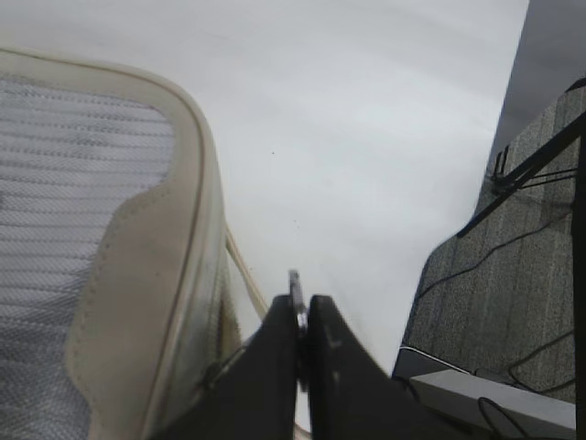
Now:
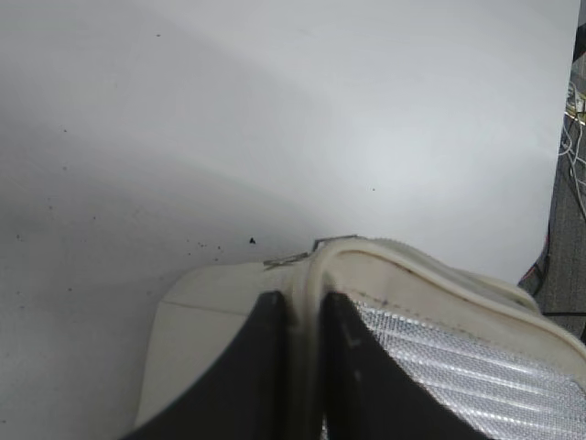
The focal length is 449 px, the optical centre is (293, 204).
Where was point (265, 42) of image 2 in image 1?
[175, 51]
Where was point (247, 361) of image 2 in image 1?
on the gripper
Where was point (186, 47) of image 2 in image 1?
[107, 56]
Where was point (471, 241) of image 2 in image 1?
[370, 211]
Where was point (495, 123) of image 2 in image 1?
[407, 111]
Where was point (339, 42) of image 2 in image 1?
[243, 50]
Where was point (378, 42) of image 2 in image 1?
[282, 49]
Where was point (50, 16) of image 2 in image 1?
[11, 40]
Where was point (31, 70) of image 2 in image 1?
out of view
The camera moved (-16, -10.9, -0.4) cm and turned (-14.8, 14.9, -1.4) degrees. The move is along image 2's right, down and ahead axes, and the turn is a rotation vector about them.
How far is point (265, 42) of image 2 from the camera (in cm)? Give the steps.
Same point in image 1: (175, 51)
Lens distortion: small
Corrected for the turn = (175, 51) rotated by (14.8, -14.9, 1.4) degrees = (14, -131)
Parallax in x = 14 - 265 = -251 px
Pixels from centre = 14 - 293 = -279 px
Depth = (focal length * move right - pixels from centre * move ahead) / parallax = (449 * (-16) - (-279) * (-0.4)) / (-251) = (-7184 - 111.6) / (-251) = -7295.6 / (-251) = 29.1 cm
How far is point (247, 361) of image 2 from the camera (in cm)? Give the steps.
Same point in image 1: it moves with the camera, so can't triangulate
Estimated depth ≈ 8.4 cm
